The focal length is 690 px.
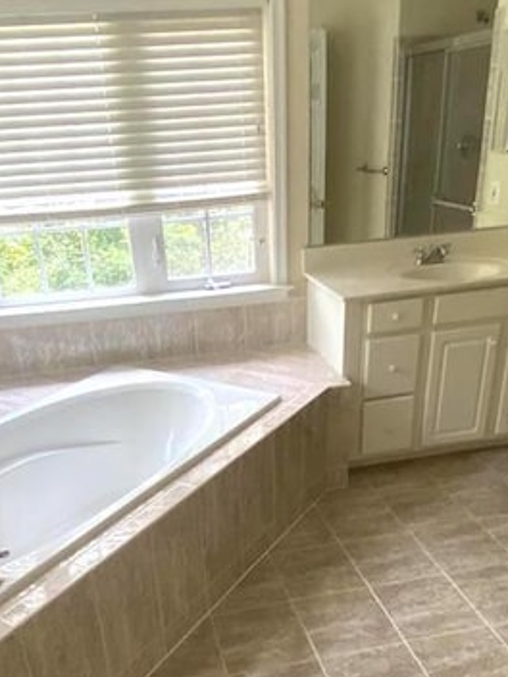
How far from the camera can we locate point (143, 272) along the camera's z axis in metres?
2.93

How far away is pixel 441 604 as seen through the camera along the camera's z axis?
2101 millimetres

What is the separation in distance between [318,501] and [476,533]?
2.00 feet

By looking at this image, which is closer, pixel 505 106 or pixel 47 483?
pixel 47 483

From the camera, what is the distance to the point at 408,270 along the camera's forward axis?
3.00 meters

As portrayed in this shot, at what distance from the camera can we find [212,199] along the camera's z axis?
288 cm

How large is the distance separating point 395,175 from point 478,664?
1.93m

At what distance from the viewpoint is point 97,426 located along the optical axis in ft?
8.55

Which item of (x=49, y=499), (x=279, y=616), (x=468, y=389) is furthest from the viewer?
(x=468, y=389)

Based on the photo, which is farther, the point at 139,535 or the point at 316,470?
the point at 316,470

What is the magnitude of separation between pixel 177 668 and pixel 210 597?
29 cm

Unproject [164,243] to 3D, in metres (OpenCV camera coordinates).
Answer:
(-0.37, -0.35, 2.92)

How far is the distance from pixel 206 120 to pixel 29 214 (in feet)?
2.47

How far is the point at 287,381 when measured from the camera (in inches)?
107

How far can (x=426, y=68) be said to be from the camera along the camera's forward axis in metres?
2.96

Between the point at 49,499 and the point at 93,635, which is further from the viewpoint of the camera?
the point at 49,499

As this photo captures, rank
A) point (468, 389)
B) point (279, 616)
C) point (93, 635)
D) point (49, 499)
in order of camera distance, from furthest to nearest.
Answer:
1. point (468, 389)
2. point (49, 499)
3. point (279, 616)
4. point (93, 635)

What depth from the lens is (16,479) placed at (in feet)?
7.80

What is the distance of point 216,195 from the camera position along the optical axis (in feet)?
9.45

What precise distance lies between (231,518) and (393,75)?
6.00ft

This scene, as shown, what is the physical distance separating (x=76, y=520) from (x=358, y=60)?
2018 millimetres

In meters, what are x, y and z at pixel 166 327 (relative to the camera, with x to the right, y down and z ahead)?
(-0.37, -0.01, 2.92)

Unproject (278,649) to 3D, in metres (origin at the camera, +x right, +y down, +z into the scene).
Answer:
(0.07, 0.94, 1.92)
